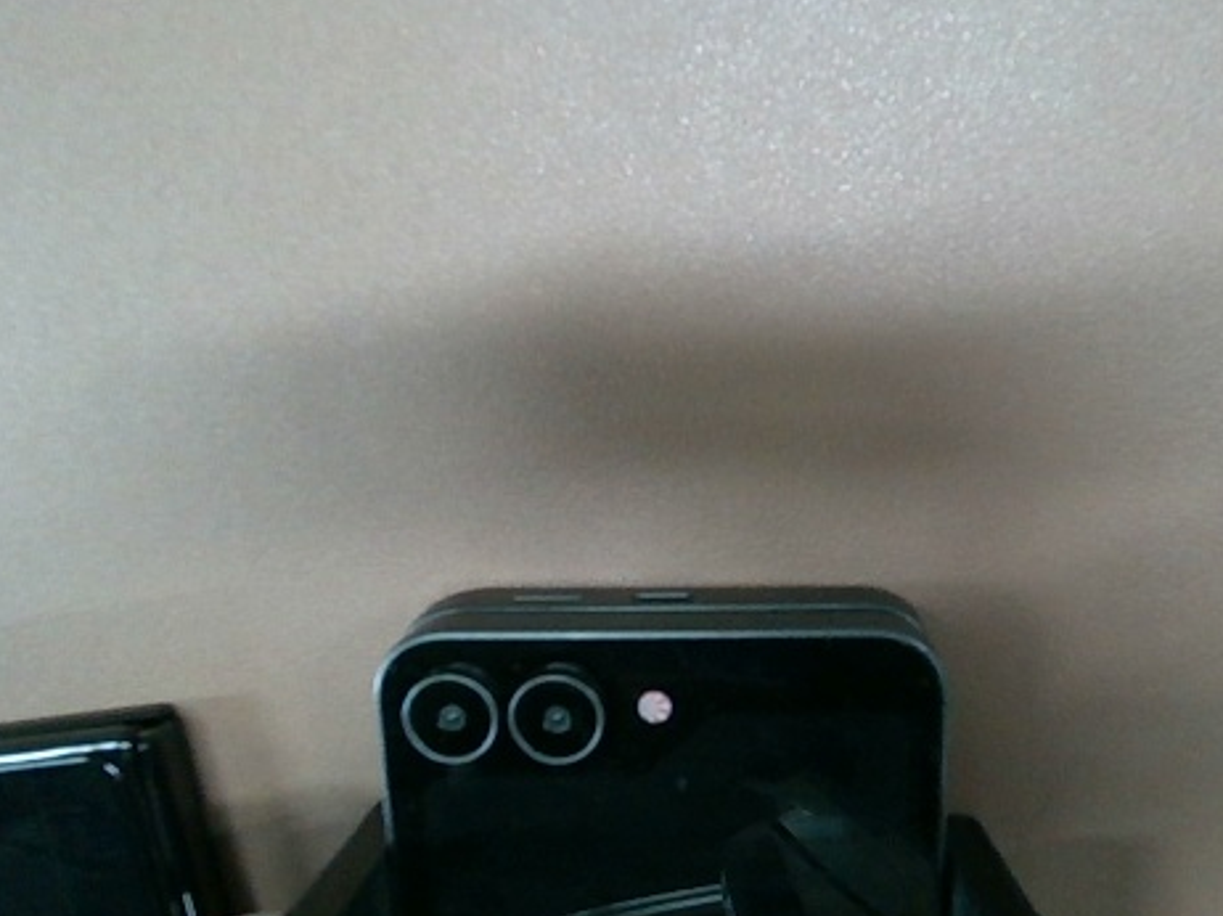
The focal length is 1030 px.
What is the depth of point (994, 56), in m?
0.120
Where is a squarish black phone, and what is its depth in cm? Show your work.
Position in the image: (663, 800)
Endpoints: (390, 833), (941, 833)
Size in the image = 941 − 390 = 551 px
Real size ≈ 6.9 cm
Depth = focal length × real size / size in the image = 1030 × 6.9 / 551 = 12.9 cm
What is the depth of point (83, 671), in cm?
14.7
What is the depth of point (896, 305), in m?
0.127
